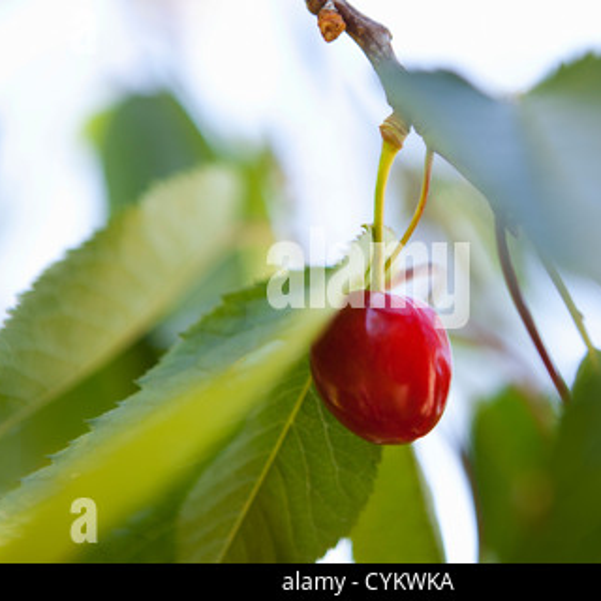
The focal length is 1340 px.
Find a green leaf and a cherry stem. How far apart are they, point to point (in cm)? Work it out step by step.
Green leaf: at (278, 483), depth ≈ 18.4 cm
Cherry stem: at (528, 314), depth ≈ 18.0 cm
Gap across the image ≈ 4.1 cm
Depth gap = 18.4 − 18.0 = 0.4 cm
Straight-line distance = √(gap across the image² + depth gap²) = √(4.1² + 0.4²) = 4.1 cm
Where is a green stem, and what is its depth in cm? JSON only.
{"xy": [378, 215], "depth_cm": 18.8}
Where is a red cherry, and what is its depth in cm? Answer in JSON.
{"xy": [384, 367], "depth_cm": 18.7}
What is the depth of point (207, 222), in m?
0.25
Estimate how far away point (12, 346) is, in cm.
19.2
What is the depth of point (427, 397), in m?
0.19
